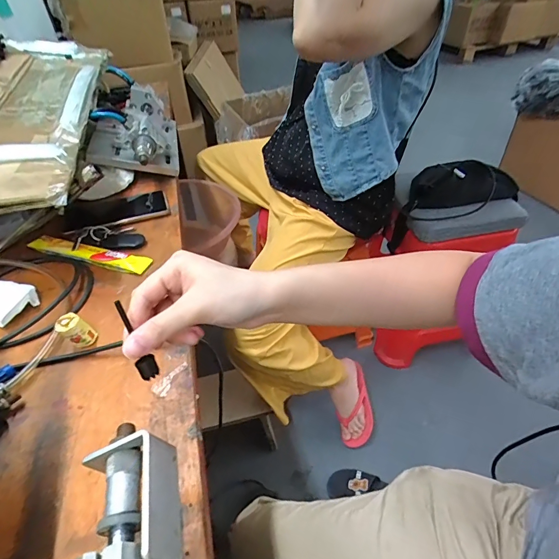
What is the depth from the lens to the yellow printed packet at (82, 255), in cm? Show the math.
Edges: (30, 242), (149, 267)
Physical span parallel to the image plane ≈ 17.8 cm
Span in the image = √((149 − 30)² + (267 − 242)²) = 122 px
Focal length ≈ 370 px
Depth = focal length × physical span / span in the image = 370 × 17.8 / 122 = 54.0 cm
